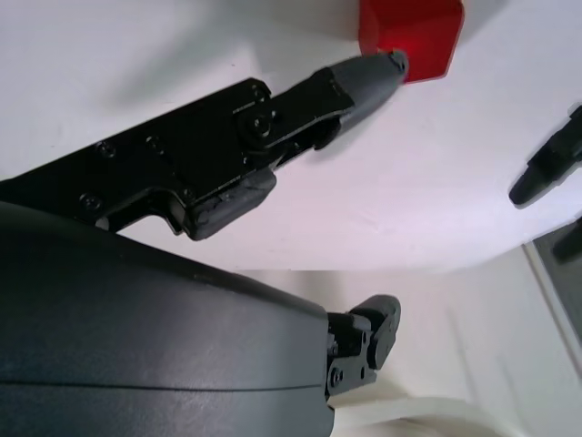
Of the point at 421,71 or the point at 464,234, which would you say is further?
the point at 464,234

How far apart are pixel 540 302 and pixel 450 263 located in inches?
19.81

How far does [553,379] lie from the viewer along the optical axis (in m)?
0.94

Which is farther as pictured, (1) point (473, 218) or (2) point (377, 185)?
(1) point (473, 218)

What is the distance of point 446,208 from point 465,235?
12.6 cm

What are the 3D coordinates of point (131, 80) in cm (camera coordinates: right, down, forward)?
(-12.5, -10.4, 26.5)

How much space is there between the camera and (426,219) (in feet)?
1.72

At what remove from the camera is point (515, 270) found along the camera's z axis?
1036 millimetres

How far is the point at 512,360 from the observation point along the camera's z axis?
3.107 feet

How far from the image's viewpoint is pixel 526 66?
11.23 inches

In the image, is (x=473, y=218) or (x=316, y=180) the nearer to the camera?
(x=316, y=180)

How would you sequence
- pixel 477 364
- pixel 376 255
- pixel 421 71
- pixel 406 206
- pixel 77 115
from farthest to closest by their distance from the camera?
1. pixel 477 364
2. pixel 376 255
3. pixel 406 206
4. pixel 77 115
5. pixel 421 71

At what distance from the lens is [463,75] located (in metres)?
0.29

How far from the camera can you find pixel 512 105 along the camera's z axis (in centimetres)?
32.4

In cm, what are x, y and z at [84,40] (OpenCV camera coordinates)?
(-14.2, -11.8, 23.4)

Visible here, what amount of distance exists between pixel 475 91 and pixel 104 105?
12.15 inches

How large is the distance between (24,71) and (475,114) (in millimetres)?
367

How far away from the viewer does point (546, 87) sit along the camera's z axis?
30.9 cm

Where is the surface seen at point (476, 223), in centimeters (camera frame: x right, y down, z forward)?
(27.5, 0.6, 55.2)

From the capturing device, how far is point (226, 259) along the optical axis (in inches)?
23.07

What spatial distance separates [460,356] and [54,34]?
3.381 feet

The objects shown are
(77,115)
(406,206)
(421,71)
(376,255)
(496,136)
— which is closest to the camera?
(421,71)

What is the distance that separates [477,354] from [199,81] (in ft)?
3.22
